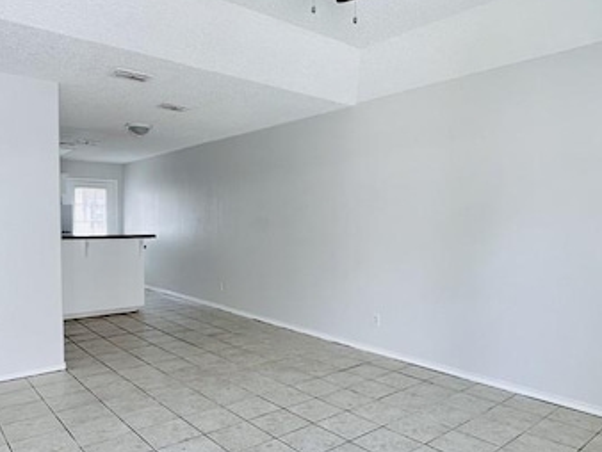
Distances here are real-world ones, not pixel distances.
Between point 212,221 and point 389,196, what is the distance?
122 inches

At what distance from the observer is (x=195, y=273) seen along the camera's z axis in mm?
6962

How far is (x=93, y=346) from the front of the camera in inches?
181

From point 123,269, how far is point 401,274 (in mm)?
3747

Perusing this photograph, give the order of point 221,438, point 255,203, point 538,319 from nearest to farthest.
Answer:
point 221,438 < point 538,319 < point 255,203

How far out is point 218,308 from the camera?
642 centimetres

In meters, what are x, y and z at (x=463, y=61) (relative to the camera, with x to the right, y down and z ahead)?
(1.27, -1.28, 3.61)

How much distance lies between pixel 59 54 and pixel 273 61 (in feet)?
5.00

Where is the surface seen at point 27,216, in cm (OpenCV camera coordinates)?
(-217, -7, 368)

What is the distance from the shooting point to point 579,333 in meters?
3.07

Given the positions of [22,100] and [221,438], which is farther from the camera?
[22,100]

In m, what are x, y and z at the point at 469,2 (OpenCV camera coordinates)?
(1.17, -1.54, 3.21)

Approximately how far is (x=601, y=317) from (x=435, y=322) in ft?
4.08

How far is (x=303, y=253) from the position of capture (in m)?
5.16

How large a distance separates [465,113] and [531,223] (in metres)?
1.02

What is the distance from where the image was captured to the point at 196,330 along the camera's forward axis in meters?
5.27

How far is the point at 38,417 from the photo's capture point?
2924 mm

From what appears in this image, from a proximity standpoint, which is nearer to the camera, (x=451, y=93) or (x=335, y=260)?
(x=451, y=93)

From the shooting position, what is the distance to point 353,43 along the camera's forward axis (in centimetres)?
402

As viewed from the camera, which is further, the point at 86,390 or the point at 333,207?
the point at 333,207

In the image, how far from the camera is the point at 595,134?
119 inches

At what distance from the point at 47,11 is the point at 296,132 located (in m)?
2.92

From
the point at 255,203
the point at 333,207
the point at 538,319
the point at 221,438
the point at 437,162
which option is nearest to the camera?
the point at 221,438
